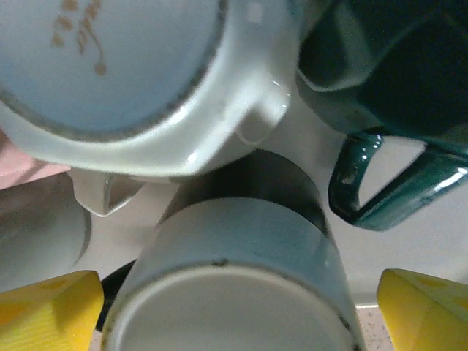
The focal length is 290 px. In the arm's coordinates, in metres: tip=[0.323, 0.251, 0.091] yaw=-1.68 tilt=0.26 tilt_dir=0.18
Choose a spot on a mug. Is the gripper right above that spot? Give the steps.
Mug: pixel (384, 63)
Going straight down, the gripper lands at: (239, 284)
Error right in the image ≈ 0.035 m
Error up in the image ≈ 0.064 m
Image right, in the arm's axes = (cos(yaw), sin(yaw)) = (cos(-1.68), sin(-1.68)) = (-0.109, -0.994)
Image up, in the arm's axes = (-sin(yaw), cos(yaw)) = (0.994, -0.109)
Move = error right * image right + error up * image up = 0.035 * (-0.109, -0.994) + 0.064 * (0.994, -0.109) = (0.060, -0.042) m
New position = tip + move = (0.323, 0.251) + (0.060, -0.042) = (0.383, 0.209) m
Distance to move = sqrt(0.060^2 + (-0.042)^2) = 0.073 m
Lined up (within 0.02 m)? 0.073 >= 0.02, so no
